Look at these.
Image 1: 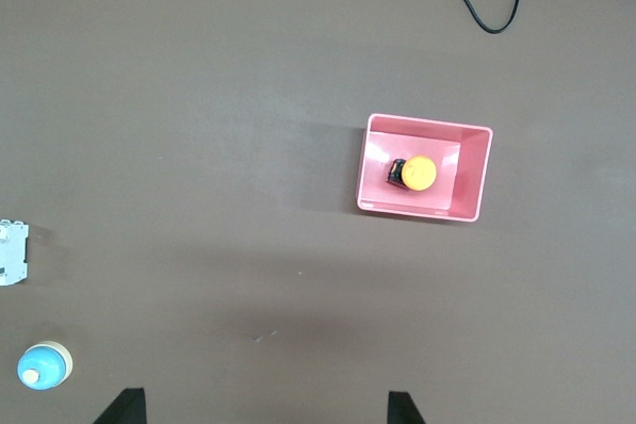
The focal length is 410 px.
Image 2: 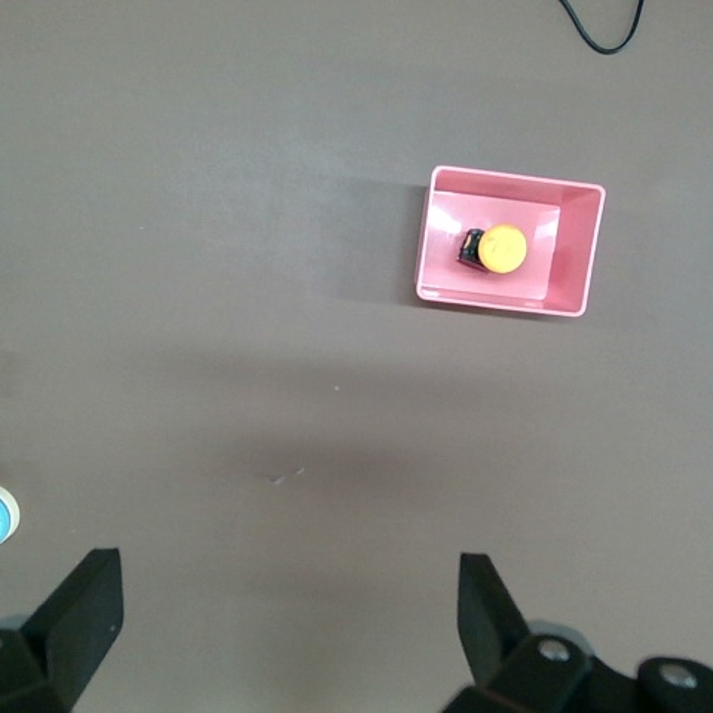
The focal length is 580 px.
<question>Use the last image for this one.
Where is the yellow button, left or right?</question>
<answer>right</answer>
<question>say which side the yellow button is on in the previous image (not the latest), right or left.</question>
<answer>right</answer>
